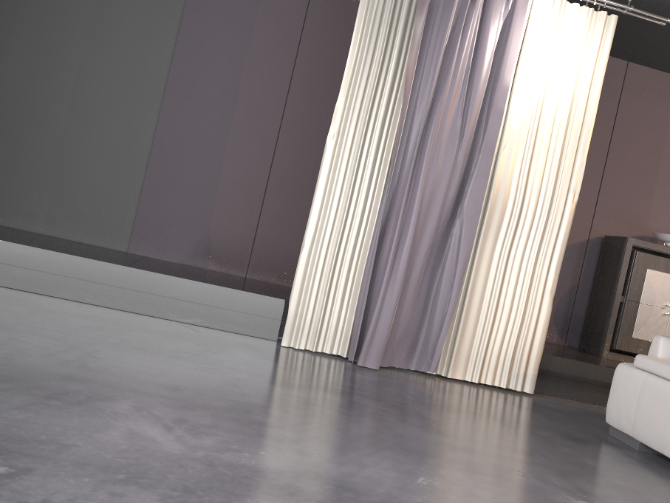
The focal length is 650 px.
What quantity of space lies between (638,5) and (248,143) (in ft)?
10.5

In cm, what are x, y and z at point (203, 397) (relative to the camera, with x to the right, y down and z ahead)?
(-58, 64, 288)

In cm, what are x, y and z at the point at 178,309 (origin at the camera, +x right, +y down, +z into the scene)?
(-108, 40, 451)

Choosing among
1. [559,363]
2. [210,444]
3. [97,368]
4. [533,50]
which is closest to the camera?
[210,444]

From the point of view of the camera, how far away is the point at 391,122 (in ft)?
14.9

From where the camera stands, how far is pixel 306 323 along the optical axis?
4504mm

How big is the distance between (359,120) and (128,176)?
82.3 inches

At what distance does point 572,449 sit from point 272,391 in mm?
1608

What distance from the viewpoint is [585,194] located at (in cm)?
605

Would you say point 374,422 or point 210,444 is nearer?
point 210,444

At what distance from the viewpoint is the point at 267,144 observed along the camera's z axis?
5.54 metres

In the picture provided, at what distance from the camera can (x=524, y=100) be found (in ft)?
15.3

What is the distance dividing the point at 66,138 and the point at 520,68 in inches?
142

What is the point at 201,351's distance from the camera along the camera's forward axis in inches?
148

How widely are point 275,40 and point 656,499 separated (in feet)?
14.1

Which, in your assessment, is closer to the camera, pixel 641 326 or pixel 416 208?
pixel 416 208

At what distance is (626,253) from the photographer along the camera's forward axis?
18.8ft

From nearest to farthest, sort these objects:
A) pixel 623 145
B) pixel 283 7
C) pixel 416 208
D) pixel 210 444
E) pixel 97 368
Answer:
pixel 210 444 < pixel 97 368 < pixel 416 208 < pixel 283 7 < pixel 623 145

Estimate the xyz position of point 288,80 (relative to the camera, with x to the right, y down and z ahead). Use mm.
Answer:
(-397, -1463, 5530)

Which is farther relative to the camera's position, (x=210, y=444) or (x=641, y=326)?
(x=641, y=326)

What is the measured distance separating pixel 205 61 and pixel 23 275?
7.49 feet

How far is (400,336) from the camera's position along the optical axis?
14.8ft

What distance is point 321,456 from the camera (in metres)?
2.47
